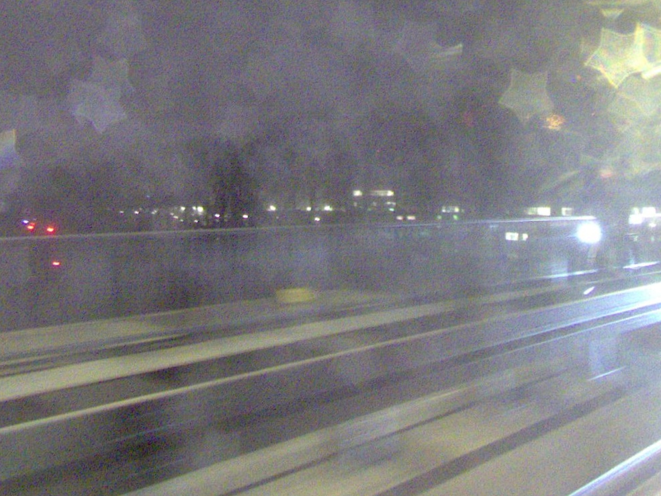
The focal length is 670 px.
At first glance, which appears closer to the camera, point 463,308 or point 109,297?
point 463,308

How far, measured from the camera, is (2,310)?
60.8 meters

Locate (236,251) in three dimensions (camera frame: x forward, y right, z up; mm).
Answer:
(6425, -914, -31)

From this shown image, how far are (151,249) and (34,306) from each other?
65.1 metres

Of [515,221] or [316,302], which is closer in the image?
[515,221]

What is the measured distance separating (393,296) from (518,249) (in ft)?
203

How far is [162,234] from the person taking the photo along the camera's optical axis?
18.6ft

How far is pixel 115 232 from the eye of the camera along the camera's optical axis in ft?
17.5

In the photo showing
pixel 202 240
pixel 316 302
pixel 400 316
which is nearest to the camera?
pixel 202 240

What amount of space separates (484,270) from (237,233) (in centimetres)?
410

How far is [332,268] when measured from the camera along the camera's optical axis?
23.8 feet

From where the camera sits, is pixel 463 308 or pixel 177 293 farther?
pixel 177 293

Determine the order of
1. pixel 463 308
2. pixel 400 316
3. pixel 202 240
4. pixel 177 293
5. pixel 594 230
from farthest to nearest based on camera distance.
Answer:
pixel 177 293 > pixel 463 308 > pixel 400 316 > pixel 594 230 > pixel 202 240

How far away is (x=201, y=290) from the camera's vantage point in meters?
75.7

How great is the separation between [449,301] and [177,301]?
88.7 feet

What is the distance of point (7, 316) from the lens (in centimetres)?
5772

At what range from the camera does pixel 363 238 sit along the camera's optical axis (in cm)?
750

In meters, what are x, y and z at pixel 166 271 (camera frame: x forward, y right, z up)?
(5.70, -1.43, -0.19)

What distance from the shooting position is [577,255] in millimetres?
9148

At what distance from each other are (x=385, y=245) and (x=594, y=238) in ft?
10.7

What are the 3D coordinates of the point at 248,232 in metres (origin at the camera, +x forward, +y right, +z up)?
(6.35, -0.78, 0.14)

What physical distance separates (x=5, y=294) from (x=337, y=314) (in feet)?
122

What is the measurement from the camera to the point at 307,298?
7094cm
